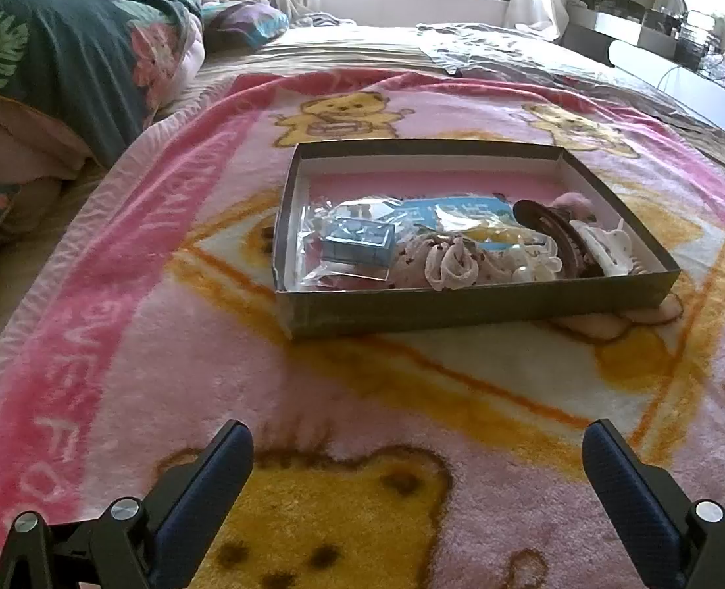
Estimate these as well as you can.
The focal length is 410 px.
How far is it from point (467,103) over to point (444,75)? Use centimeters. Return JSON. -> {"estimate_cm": 26.1}
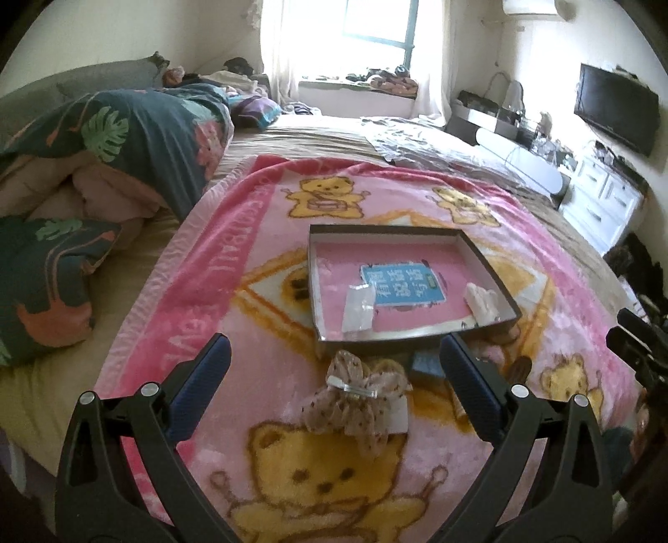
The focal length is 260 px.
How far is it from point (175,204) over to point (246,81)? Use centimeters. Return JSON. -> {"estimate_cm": 206.6}
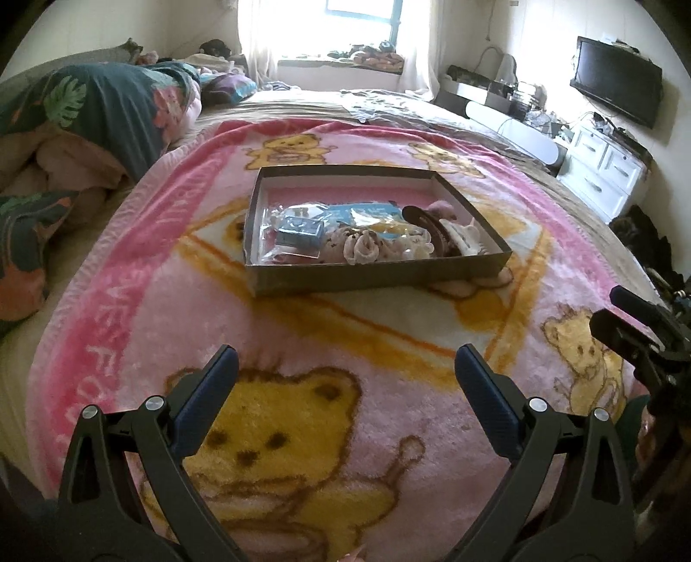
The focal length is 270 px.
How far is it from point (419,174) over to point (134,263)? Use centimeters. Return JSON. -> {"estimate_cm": 46.1}
